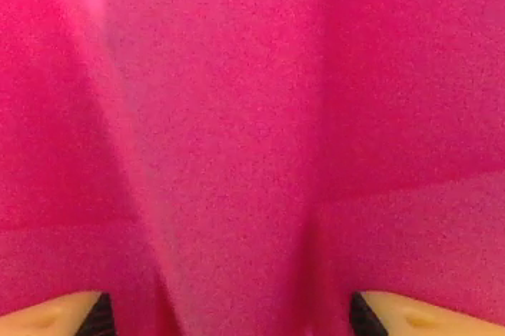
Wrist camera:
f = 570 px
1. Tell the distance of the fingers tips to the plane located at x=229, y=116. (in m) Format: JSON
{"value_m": 0.039}
